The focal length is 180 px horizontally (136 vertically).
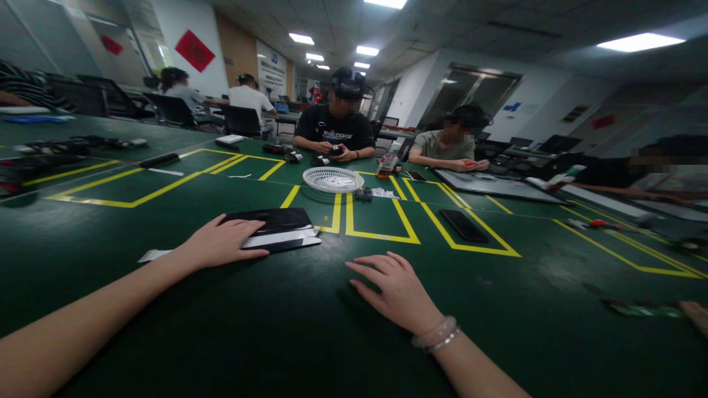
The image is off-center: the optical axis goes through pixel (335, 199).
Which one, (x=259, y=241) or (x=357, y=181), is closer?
(x=259, y=241)

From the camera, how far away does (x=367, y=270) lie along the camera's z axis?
27.7cm

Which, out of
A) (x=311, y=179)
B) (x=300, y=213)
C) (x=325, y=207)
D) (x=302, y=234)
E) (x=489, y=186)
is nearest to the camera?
(x=302, y=234)

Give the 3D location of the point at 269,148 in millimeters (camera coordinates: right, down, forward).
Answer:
(-335, -345, 906)

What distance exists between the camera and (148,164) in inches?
23.80

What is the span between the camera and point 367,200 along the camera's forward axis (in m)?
0.619

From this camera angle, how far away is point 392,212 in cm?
57.1

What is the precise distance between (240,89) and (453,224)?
9.117 ft

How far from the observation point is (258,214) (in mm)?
434

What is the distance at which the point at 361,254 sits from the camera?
0.391 meters

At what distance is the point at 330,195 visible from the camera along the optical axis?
24.23 inches

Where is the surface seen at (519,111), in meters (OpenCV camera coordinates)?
(4.551, -2.875, 4.364)

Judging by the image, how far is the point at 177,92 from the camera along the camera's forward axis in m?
2.020

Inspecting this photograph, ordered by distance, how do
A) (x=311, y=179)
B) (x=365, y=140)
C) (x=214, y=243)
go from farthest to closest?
(x=365, y=140), (x=311, y=179), (x=214, y=243)

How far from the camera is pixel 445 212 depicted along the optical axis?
2.007 ft

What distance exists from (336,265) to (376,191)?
0.418m

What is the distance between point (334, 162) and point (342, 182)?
326 mm

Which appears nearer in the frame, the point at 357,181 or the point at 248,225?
the point at 248,225

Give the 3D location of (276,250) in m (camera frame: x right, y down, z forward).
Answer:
(-0.121, 0.140, 0.367)

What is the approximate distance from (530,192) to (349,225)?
3.616ft

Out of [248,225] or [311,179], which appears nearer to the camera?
[248,225]

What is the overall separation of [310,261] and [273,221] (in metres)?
0.155

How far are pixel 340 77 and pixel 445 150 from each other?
958 millimetres
